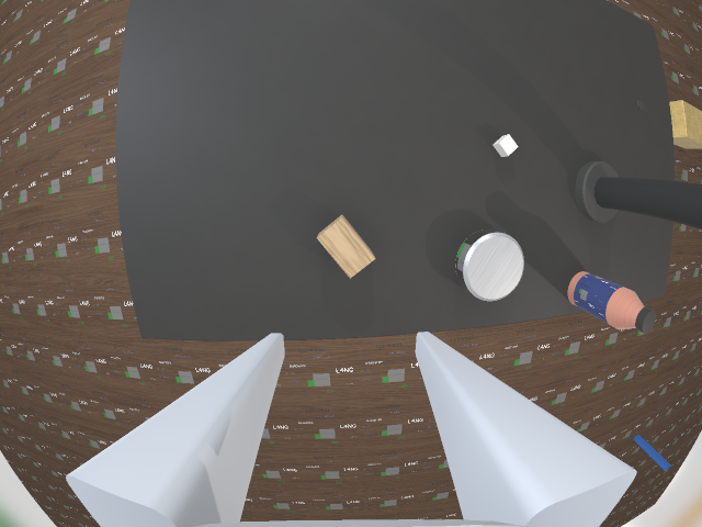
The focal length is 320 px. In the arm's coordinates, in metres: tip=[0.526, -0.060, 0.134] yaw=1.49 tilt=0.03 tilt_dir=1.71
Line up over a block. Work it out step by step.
Block: at (346, 246)
Spot straight below the gripper: (344, 262)
Error right in the picture ≈ 0.002 m
Error up in the picture ≈ 0.016 m
Picture right, in the arm's axes = (cos(yaw), sin(yaw)) = (cos(1.49), sin(1.49)) = (0.081, 0.997)
Picture up, in the arm's axes = (-sin(yaw), cos(yaw)) = (-0.997, 0.081)
Move = error right × picture right + error up × picture up = 0.002 × (0.081, 0.997) + 0.016 × (-0.997, 0.081) = (-0.016, 0.003) m
Goal = tip + move = (0.526, -0.060) + (-0.016, 0.003) = (0.510, -0.057) m
Distance to move = √((-0.016)² + 0.003²) = 0.016 m
Lined up before the move (within 0.02 m)? 0.016 < 0.02, so yes
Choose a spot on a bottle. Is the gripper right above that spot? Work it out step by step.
Bottle: at (610, 302)
Spot straight below the gripper: (344, 262)
Error right in the picture ≈ 0.335 m
Error up in the picture ≈ -0.046 m
Picture right, in the arm's axes = (cos(yaw), sin(yaw)) = (cos(1.49), sin(1.49)) = (0.081, 0.997)
Picture up, in the arm's axes = (-sin(yaw), cos(yaw)) = (-0.997, 0.081)
Move = error right × picture right + error up × picture up = 0.335 × (0.081, 0.997) + (-0.046) × (-0.997, 0.081) = (0.073, 0.330) m
Goal = tip + move = (0.526, -0.060) + (0.073, 0.330) = (0.599, 0.270) m
Distance to move = √(0.073² + 0.330²) = 0.338 m
Lined up (within 0.02 m)? 0.338 ≥ 0.02, so no
